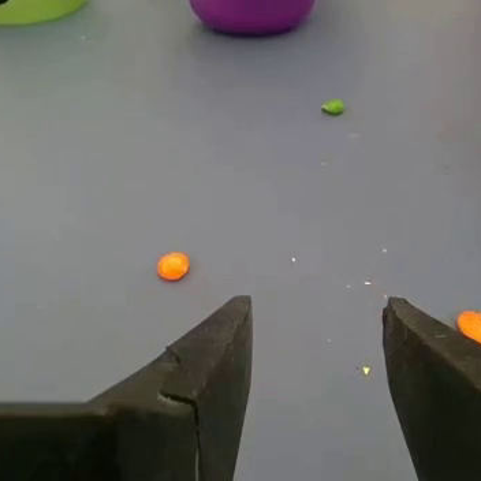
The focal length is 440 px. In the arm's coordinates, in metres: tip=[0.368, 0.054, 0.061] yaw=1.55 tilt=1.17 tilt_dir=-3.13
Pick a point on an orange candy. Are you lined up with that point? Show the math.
Orange candy: pixel (172, 268)
Spot straight below the gripper: (322, 427)
Offset right in the image ~ -0.063 m
Offset up in the image ~ 0.070 m
Image right, in the arm's axes = (cos(yaw), sin(yaw)) = (cos(1.55), sin(1.55)) = (0.021, 1.000)
Image up, in the arm's axes = (-sin(yaw), cos(yaw)) = (-1.000, 0.021)
Move = offset right * image right + offset up * image up = -0.063 * (0.021, 1.000) + 0.070 * (-1.000, 0.021) = (-0.071, -0.062) m
Target = tip + move = (0.368, 0.054) + (-0.071, -0.062) = (0.297, -0.008) m
Length of the move = sqrt((-0.071)**2 + (-0.062)**2) = 0.094 m
Lined up (within 0.02 m)? 0.094 >= 0.02, so no
